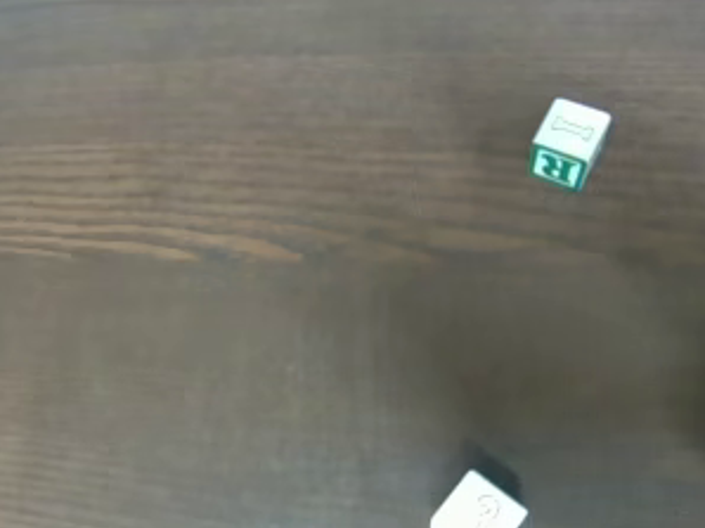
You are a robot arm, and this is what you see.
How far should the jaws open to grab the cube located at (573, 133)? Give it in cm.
Roughly 3.1 cm.
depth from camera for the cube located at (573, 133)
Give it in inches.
The camera is 15.2 in from the cube located at (573, 133).
